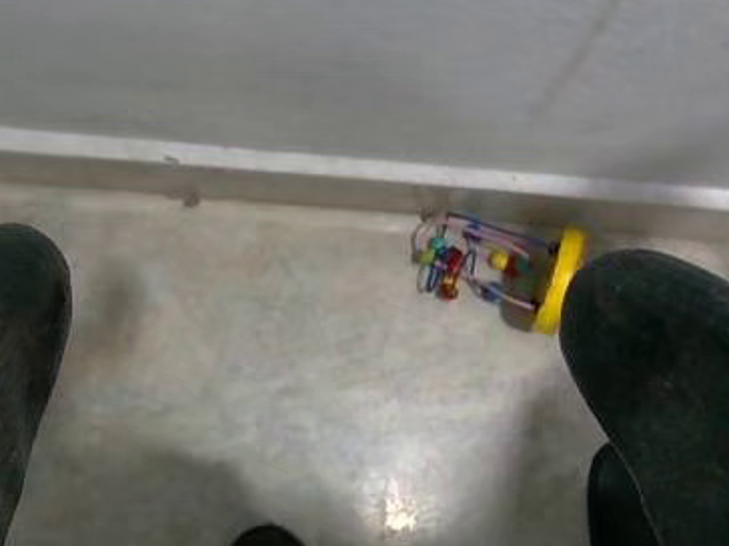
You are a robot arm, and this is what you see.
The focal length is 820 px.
The scene depth at the spot at pixel (x=589, y=539) is 69.0cm.
The scene depth at the spot at pixel (x=333, y=423) is 68.1cm.
The scene depth at the spot at pixel (x=371, y=351) is 69.7cm.
The scene depth at the spot at pixel (x=163, y=157) is 62.2cm.
The scene depth at the spot at pixel (x=55, y=35) is 43.2cm.
